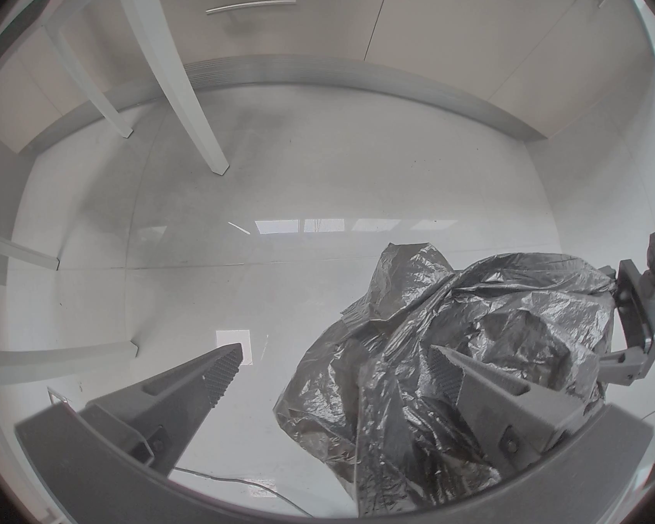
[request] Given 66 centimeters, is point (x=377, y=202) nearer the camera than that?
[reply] Yes.
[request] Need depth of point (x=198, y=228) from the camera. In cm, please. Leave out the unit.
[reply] 31
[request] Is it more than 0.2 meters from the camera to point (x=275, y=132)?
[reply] Yes.
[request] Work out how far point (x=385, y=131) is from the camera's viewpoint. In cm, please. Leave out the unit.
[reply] 40
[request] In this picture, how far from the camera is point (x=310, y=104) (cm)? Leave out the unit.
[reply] 39
